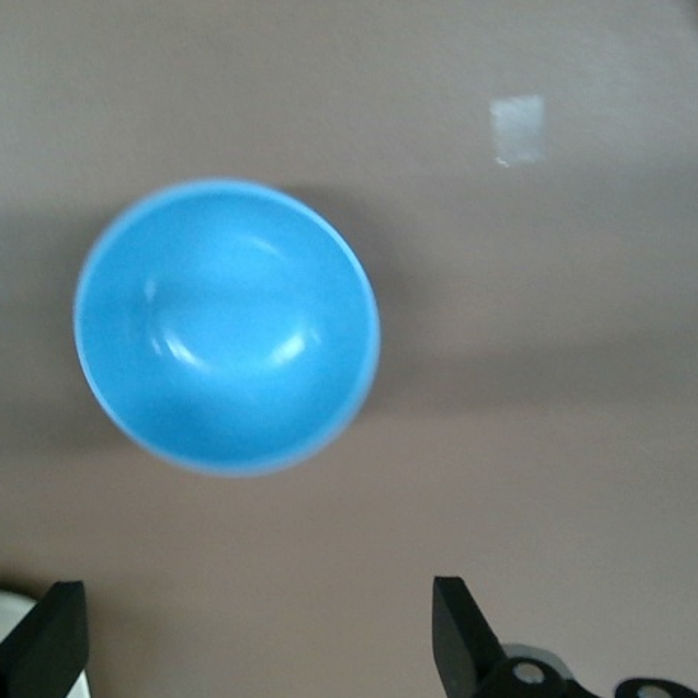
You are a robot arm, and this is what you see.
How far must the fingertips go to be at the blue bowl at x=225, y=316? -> 0.167 m
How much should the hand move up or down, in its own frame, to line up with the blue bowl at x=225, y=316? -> up by 0.077 m
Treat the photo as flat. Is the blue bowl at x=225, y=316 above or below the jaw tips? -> above
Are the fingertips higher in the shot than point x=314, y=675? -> yes
